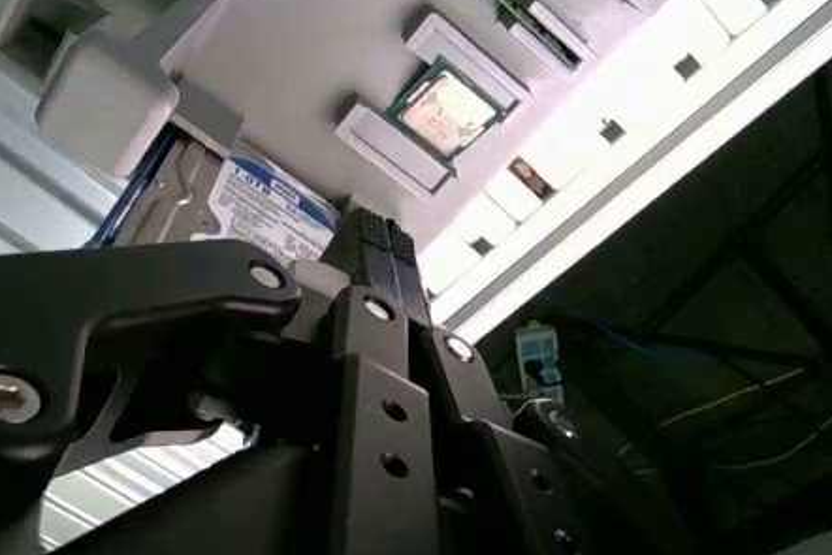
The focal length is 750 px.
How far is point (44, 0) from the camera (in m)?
0.300
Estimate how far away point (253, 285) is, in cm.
11.0
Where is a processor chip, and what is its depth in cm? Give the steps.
Pixel: (445, 111)
Edge pixels: (416, 86), (476, 138)
Size in pixels = sqrt((476 - 416)**2 + (138 - 86)**2) = 79 px
Actual size ~ 3.5 cm
Distance = focal length * actual size / size in pixels = 750 * 3.5 / 79 = 33.2 cm
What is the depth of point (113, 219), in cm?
24.4
